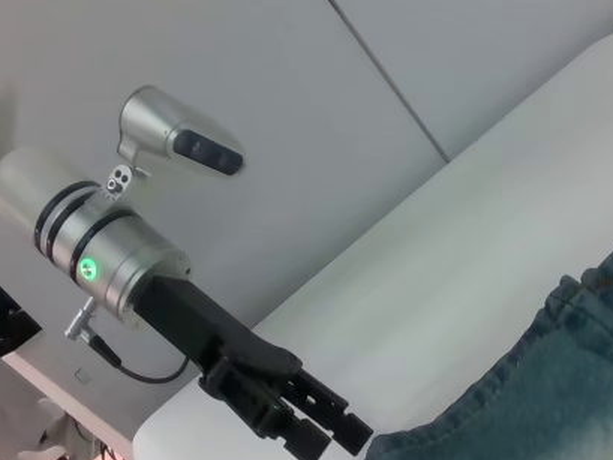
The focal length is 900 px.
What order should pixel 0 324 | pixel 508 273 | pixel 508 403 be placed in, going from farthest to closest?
pixel 0 324 > pixel 508 273 > pixel 508 403

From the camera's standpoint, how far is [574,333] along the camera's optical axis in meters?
0.510

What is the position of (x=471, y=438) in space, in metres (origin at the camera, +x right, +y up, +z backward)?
(0.091, -0.115, -0.498)

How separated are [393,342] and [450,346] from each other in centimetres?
6.9

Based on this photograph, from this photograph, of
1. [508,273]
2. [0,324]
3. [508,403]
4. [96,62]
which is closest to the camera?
[508,403]

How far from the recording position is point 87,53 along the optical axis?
2.579 ft

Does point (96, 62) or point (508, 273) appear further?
point (96, 62)

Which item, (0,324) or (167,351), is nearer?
(167,351)

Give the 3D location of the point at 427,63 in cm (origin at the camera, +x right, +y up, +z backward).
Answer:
(11.6, 15.9, -87.0)

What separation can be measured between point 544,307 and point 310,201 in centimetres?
36.3

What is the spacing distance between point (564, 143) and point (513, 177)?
4.9cm

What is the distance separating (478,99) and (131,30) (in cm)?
33.9

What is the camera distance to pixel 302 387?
1.662ft

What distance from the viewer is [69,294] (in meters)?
0.830

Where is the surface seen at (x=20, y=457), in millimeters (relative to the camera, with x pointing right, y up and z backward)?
(-771, -615, -2470)

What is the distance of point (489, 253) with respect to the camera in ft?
2.185

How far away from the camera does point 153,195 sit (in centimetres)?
83.0

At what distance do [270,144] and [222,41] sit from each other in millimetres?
104

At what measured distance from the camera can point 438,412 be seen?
1.773 ft

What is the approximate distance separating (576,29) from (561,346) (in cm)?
49.0

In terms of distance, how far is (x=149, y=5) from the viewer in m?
0.790

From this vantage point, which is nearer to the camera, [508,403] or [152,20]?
[508,403]

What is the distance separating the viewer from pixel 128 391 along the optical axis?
2.864 ft
